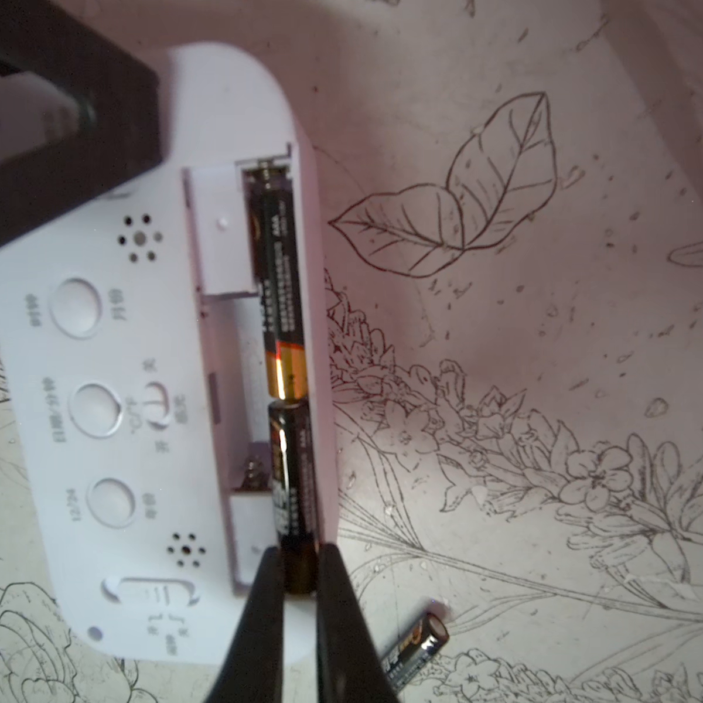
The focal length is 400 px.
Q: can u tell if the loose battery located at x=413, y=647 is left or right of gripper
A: Right.
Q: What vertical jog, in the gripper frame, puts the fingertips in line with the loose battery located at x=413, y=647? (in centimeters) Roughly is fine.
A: 6 centimeters down.
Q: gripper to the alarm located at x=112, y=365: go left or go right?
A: Left.
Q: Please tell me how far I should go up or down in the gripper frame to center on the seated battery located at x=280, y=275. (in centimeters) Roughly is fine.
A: 6 centimeters up.
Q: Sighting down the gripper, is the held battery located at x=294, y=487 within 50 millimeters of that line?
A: Yes.
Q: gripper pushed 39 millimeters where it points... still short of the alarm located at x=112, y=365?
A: No.
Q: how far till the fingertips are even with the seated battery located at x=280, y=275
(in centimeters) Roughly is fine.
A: 2 centimeters.
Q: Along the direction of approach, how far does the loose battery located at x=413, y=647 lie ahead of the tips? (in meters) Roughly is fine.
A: 0.02 meters.
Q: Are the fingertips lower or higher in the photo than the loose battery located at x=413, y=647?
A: Higher.
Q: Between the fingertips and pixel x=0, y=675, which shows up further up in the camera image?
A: The fingertips.
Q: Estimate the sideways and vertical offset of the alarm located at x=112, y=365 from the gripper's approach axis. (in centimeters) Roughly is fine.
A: 4 centimeters left / 4 centimeters up.
